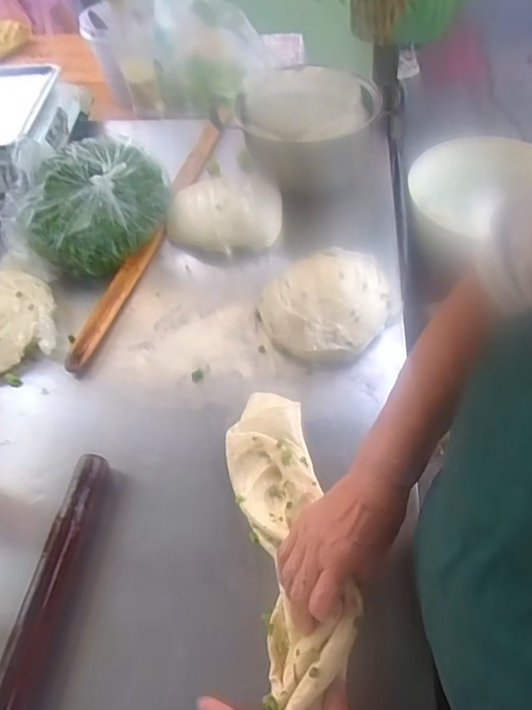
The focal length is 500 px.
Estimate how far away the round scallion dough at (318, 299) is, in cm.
65.8
